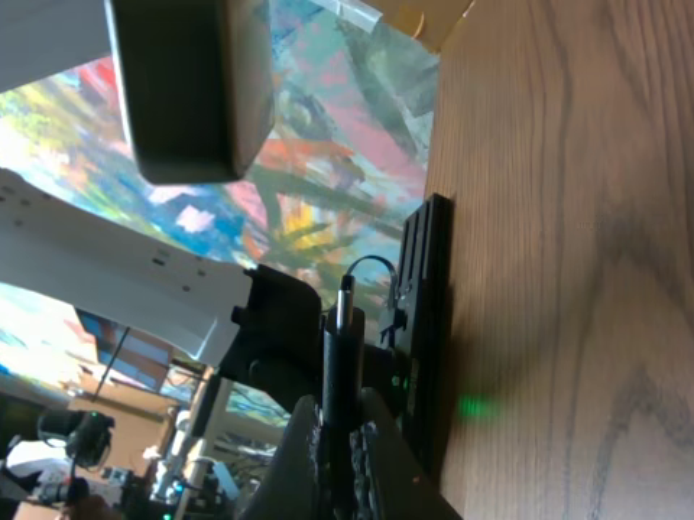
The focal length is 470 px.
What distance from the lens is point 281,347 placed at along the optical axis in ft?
1.085

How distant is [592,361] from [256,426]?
1.585 meters

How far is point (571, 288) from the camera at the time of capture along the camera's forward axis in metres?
0.289

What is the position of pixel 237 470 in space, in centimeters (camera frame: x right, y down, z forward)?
(-32.7, 62.8, 138.5)

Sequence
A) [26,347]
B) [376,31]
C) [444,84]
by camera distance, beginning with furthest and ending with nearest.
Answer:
[26,347]
[376,31]
[444,84]

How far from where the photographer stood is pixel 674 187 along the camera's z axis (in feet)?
0.818

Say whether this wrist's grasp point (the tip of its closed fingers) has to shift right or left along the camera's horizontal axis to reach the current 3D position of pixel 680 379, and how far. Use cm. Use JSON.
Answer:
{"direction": "right", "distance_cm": 14.9}

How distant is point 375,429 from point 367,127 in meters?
0.894

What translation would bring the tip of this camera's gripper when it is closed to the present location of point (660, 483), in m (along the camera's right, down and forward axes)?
(0.135, 0.059, 0.105)

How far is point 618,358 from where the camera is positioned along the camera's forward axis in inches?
9.50

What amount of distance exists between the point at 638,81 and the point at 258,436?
162.6 cm

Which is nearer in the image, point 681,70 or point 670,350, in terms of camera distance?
point 670,350

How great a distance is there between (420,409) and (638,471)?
172 millimetres

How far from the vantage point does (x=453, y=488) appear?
320mm

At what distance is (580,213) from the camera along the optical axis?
1.007ft

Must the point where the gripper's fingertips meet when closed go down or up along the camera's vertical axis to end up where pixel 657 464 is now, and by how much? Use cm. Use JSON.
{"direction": "down", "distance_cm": 5.3}

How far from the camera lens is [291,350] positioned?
0.333 metres

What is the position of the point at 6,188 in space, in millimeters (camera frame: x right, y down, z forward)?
(-213, -45, 281)

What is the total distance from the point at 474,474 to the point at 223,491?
1.214 m

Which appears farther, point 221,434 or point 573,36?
point 221,434

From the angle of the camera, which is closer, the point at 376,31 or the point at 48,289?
the point at 48,289

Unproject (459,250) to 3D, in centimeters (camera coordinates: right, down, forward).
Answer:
(10.3, -0.9, 43.9)

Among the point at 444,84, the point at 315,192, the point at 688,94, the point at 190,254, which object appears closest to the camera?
the point at 688,94

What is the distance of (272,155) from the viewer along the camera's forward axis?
1.052m

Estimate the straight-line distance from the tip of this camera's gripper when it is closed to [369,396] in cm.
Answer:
1.2

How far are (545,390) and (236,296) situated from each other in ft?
0.684

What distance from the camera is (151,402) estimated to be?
132.96 inches
